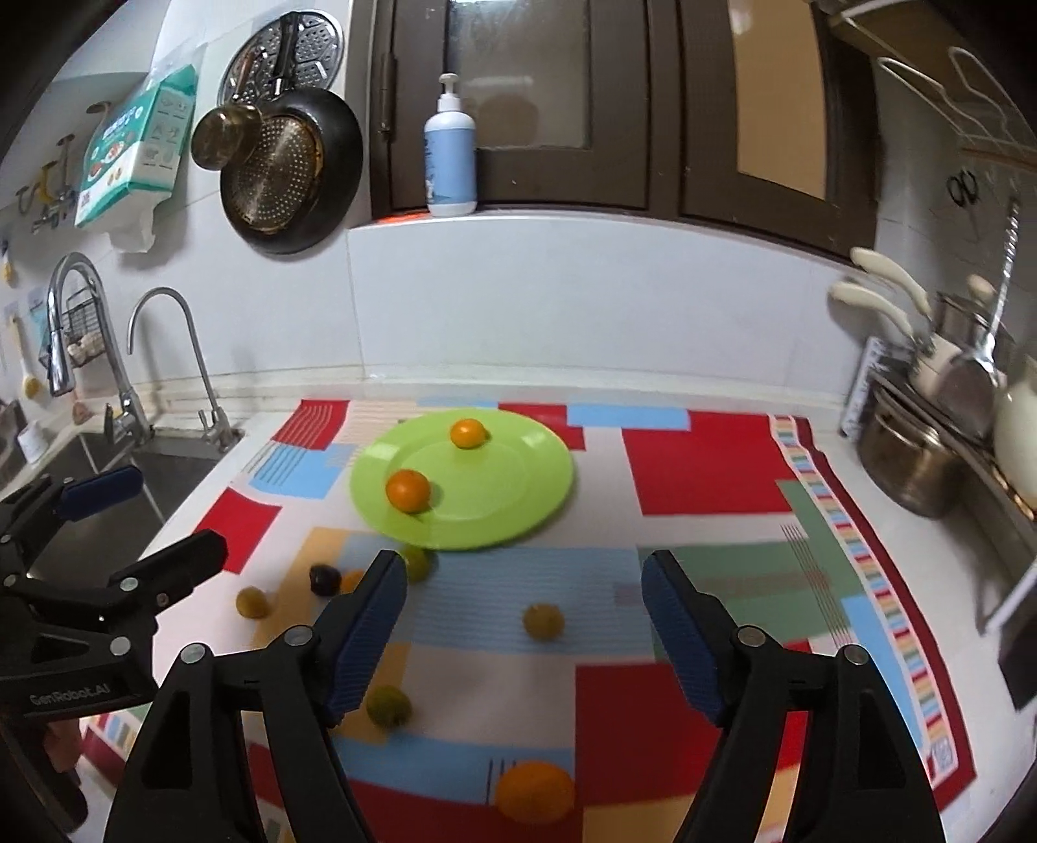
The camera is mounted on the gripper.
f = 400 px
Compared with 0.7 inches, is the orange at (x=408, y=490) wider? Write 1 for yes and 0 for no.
1

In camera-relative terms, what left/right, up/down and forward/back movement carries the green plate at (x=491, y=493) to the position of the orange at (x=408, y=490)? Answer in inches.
Left 2.7 inches, up 0.2 inches, back 1.7 inches.

